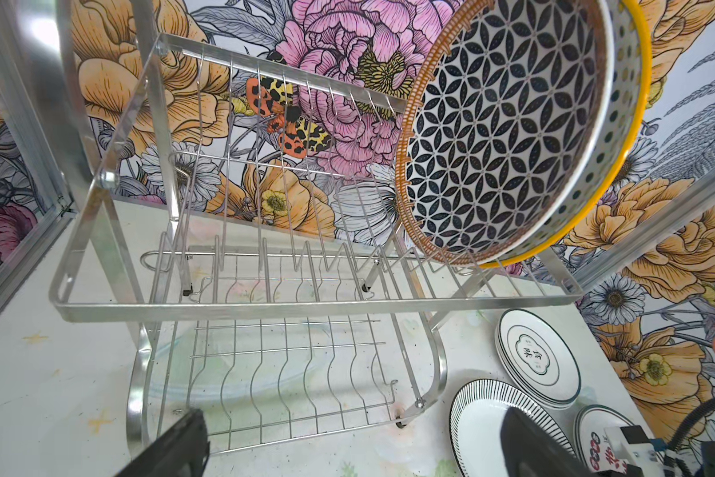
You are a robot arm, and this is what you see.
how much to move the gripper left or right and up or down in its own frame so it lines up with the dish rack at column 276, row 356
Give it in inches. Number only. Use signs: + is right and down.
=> [-4.6, 9.4]
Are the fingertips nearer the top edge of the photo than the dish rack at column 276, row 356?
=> no
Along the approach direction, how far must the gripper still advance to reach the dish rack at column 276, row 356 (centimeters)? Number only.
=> 28.2
